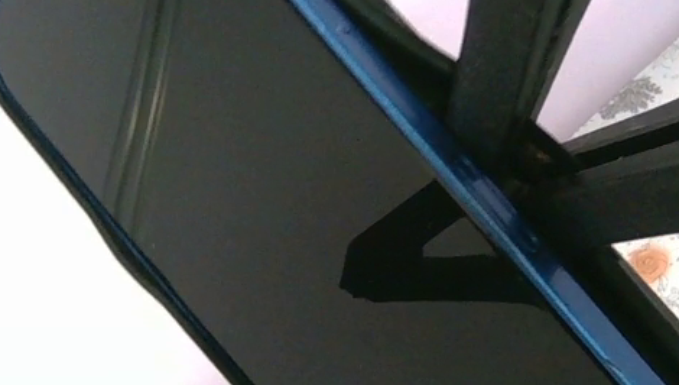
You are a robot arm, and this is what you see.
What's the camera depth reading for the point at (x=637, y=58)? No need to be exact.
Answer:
approx. 551 millimetres
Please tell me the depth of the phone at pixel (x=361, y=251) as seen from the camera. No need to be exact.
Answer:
approx. 104 millimetres
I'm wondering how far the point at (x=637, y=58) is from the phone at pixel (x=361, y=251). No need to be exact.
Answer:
approx. 537 millimetres
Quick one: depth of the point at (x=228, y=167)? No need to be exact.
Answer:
approx. 113 millimetres
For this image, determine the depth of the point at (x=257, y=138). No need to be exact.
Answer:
approx. 107 millimetres
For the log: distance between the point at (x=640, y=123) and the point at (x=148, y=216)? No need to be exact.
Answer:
approx. 93 millimetres
